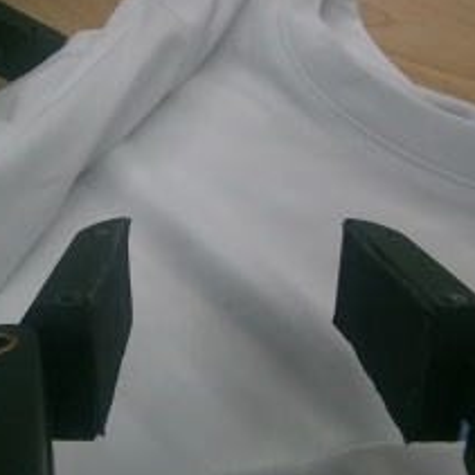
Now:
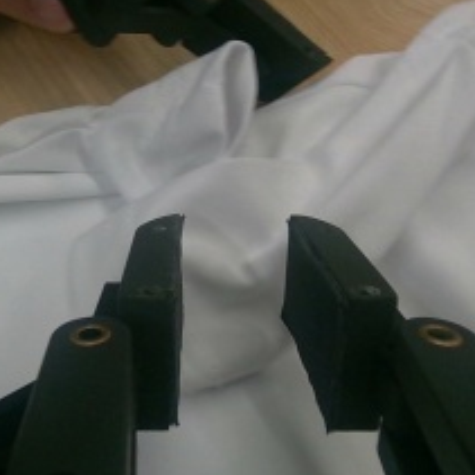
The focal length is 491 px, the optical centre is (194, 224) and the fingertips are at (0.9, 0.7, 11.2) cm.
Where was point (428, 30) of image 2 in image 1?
out of view
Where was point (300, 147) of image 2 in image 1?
[32, 111]
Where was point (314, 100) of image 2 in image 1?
[42, 71]
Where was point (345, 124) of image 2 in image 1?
[64, 87]
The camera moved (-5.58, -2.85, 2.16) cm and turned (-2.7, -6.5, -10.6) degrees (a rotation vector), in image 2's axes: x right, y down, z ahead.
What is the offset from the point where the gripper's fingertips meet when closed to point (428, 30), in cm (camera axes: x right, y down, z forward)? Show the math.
In image 1: out of view, so can't triangulate
Estimated depth ≈ 13.9 cm
Right of the camera = (x - centre x) × depth / focal length = (428 - 194) × 13.9 / 491 = 6.6 cm
Down from the camera = (y - centre y) × depth / focal length = (30 - 224) × 13.9 / 491 = -5.5 cm
From the fingertips = (right, down, depth) - fingertips = (6.6, -5.5, 13.9) - (0.9, 0.7, 11.2) = (5.7, -6.2, 2.7) cm
Is that point where the fingertips would close? no
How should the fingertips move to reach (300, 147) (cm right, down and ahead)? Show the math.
In image 1: (32, 111)
Lens distortion: small
Without the rotation = (32, 111) rotated by (2.7, 6.5, 10.6) degrees = (115, 67)
Disparity in x = 115 - 300 = -185 px
Pixels from centre = 115 - 194 = -79 px
Depth = (focal length × move right - pixels from centre × move ahead) / disparity = (491 × (-5.58) - (-79) × 2.16) / (-185) = (-2739.78 - (-170.64)) / (-185) = -2569.14 / (-185) = 13.9 cm
Right of the camera = (x - centre x) × depth / focal length = (300 - 194) × 13.9 / 491 = 3.0 cm
Down from the camera = (y - centre y) × depth / focal length = (147 - 224) × 13.9 / 491 = -2.2 cm
From the fingertips = (right, down, depth) - fingertips = (3.0, -2.2, 13.9) - (0.9, 0.7, 11.2) = (2.1, -2.9, 2.7) cm
Is that point where the fingertips would close? no
